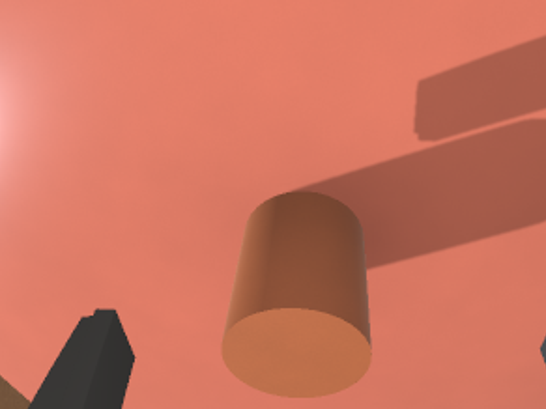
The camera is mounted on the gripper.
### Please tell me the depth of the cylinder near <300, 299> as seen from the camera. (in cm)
Depth: 12 centimetres.

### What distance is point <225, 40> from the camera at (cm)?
Depth: 13 centimetres.

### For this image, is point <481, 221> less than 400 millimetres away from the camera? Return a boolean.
true

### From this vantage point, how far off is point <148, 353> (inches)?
Somewhere near 9 inches.

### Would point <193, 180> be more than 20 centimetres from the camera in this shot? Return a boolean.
false

